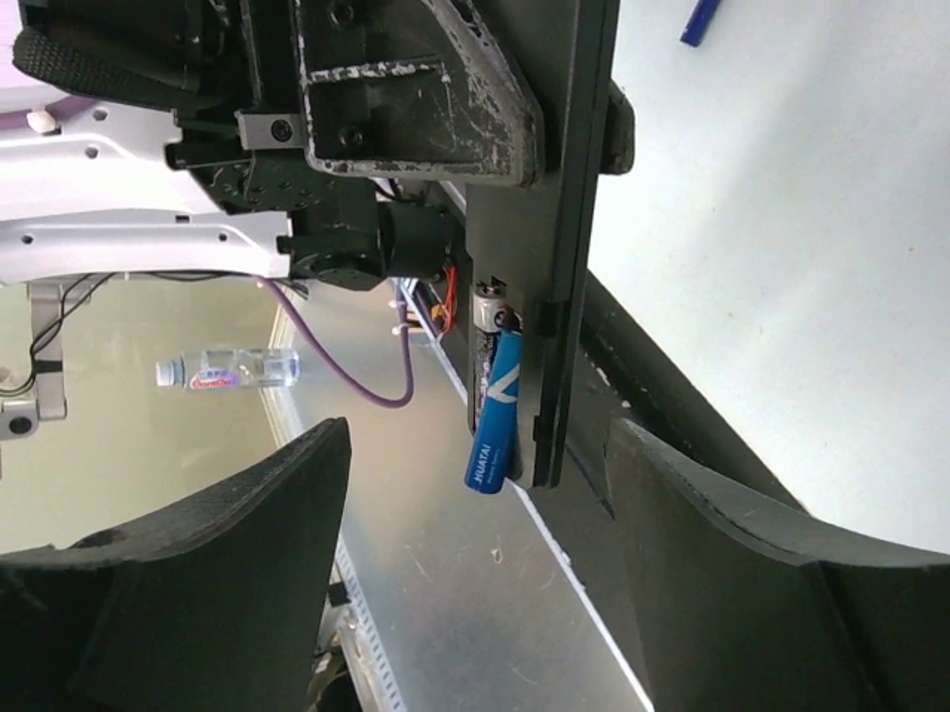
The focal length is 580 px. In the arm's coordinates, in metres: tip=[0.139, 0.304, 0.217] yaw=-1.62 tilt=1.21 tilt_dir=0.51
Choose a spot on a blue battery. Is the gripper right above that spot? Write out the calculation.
Blue battery: at (495, 408)
Spot straight below the gripper: (477, 425)
Offset right in the image: about 0.008 m
Offset up in the image: about 0.004 m
Image right, in the arm's axes = (cos(yaw), sin(yaw)) = (cos(-1.62), sin(-1.62)) = (-0.049, -0.999)
Image up, in the arm's axes = (-sin(yaw), cos(yaw)) = (0.999, -0.049)
Move = offset right * image right + offset up * image up = 0.008 * (-0.049, -0.999) + 0.004 * (0.999, -0.049) = (0.004, -0.008) m
Target = tip + move = (0.139, 0.304) + (0.004, -0.008) = (0.143, 0.296) m
Length of the move = sqrt(0.004^2 + (-0.008)^2) = 0.009 m
Lined up (within 0.02 m)? 0.009 < 0.02, so yes
